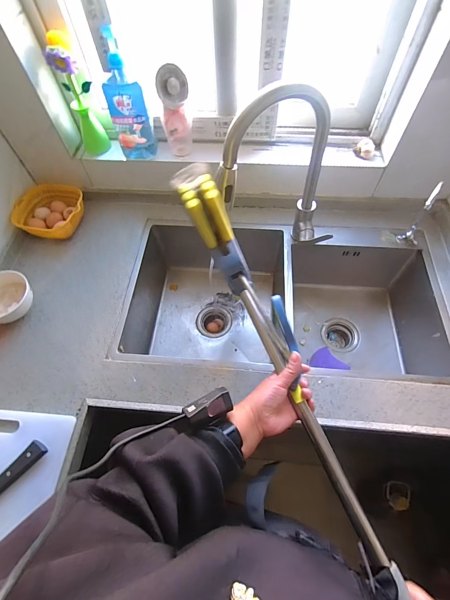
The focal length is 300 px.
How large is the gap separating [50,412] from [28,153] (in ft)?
2.199

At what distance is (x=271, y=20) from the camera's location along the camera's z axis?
0.584 m

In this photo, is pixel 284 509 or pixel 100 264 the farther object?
pixel 284 509

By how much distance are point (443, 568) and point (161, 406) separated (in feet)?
3.319

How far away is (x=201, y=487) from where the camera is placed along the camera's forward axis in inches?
14.10

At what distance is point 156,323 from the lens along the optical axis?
36.27 inches

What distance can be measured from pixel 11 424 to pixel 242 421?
0.471 metres

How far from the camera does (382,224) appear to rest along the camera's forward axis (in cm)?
80.7

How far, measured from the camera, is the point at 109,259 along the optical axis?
0.795 metres

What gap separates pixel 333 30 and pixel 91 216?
28.84 inches

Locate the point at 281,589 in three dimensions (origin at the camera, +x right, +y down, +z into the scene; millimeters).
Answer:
(37, 190, 198)

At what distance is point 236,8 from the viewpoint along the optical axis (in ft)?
1.971

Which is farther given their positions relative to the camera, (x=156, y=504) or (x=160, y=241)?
(x=160, y=241)

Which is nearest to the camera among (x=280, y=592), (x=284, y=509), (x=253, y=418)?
(x=280, y=592)

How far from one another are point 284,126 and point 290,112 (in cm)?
3.4

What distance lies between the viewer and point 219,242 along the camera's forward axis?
0.561 metres

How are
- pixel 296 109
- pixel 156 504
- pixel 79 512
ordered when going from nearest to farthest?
pixel 79 512
pixel 156 504
pixel 296 109

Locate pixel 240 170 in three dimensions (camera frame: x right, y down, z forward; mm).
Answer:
(42, -345, 805)

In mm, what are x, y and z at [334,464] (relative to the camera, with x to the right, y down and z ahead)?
(163, 246, 450)

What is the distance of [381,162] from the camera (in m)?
0.758

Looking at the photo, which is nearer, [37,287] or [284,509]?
[37,287]

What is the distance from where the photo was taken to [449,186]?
30.76 inches

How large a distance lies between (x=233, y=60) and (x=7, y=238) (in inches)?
27.74
